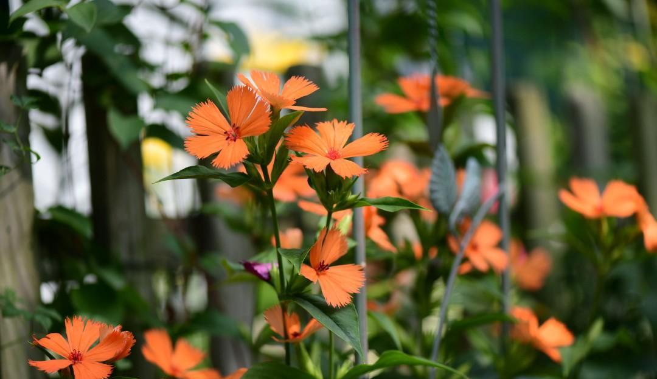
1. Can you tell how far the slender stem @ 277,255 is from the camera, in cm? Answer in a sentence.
The slender stem @ 277,255 lies at roughly 45.4 cm from the camera.
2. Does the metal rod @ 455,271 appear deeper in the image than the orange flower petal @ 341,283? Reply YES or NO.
YES.
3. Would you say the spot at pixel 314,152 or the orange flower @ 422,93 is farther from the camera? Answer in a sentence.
Comparing how far the spot at pixel 314,152 and the orange flower @ 422,93 are from the camera, the farther is the orange flower @ 422,93.
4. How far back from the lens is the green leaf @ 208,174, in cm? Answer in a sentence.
In this image, the depth of the green leaf @ 208,174 is roughly 43.1 cm.
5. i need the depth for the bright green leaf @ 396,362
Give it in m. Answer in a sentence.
The camera is separated from the bright green leaf @ 396,362 by 0.457 m.
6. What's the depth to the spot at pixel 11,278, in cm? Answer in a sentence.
Looking through the camera, the spot at pixel 11,278 is about 55.3 cm away.
